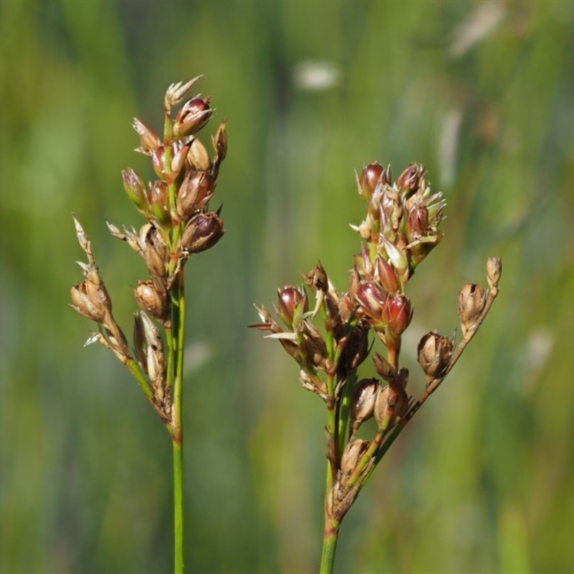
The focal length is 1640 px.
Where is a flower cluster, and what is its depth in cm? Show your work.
Pixel: (364, 315)
Edges: (326, 530), (410, 166)
Span in pixels = √((410 - 326)² + (530 - 166)²) = 374 px
True span ≈ 2.6 cm
Distance from the camera = focal length · true span / span in pixels = 1640 · 2.6 / 374 = 11.4 cm
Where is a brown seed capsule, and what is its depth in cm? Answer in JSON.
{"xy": [148, 347], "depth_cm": 11.5}
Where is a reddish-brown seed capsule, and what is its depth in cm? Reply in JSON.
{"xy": [434, 354], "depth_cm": 11.3}
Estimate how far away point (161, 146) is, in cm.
11.7
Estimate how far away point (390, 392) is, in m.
0.11
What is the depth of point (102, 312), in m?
0.12
